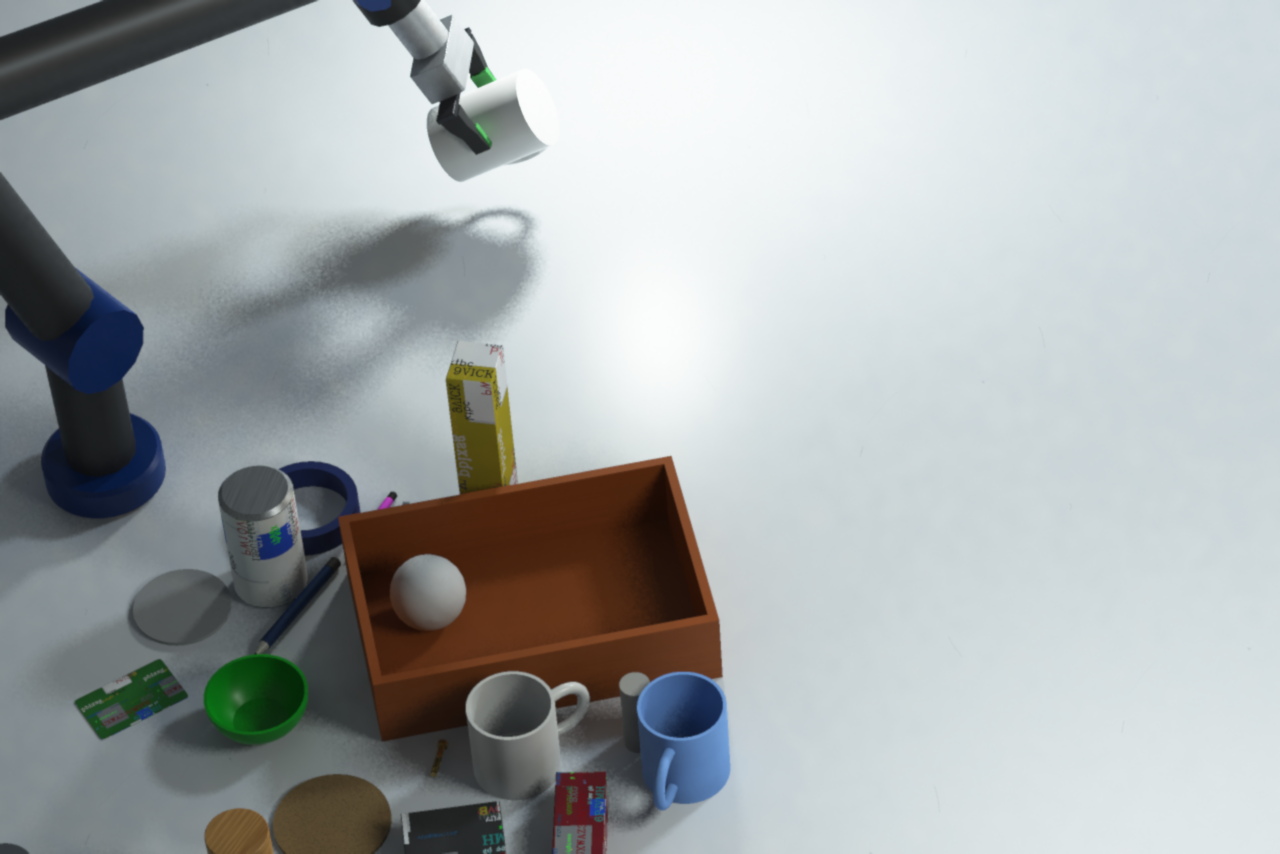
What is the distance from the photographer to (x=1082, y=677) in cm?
352.3

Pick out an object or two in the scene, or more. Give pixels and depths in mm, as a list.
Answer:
- mug (683,738): 3391 mm
- ball (427,592): 3549 mm

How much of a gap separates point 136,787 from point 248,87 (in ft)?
2.959

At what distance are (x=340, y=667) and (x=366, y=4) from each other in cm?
61.7

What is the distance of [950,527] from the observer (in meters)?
3.652

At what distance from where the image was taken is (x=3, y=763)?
3.520 meters

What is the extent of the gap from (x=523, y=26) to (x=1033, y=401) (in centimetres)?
73.7

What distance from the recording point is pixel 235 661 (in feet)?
11.604

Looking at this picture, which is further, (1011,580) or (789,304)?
(789,304)

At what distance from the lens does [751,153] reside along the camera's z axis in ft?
13.156

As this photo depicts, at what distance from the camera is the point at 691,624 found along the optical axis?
11.446 ft

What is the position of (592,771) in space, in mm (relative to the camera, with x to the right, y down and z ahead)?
(-40, 289, 3433)

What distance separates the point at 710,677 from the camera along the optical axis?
139.43 inches

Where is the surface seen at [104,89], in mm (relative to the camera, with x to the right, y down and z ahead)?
(-540, -341, 4127)

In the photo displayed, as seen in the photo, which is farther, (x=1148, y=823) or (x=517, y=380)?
(x=517, y=380)

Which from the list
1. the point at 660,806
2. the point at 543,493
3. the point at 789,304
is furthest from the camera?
the point at 789,304

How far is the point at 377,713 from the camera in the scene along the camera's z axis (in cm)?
348.9

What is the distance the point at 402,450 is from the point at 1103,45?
33.94 inches
